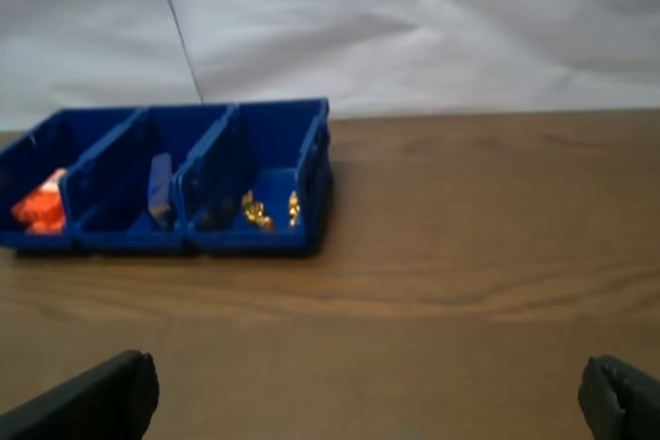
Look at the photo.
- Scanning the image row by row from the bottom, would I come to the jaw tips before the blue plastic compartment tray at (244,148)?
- yes
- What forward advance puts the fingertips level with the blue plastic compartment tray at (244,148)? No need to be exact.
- 37 cm
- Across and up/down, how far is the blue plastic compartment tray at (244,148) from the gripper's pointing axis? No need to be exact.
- 14 cm left / 9 cm down
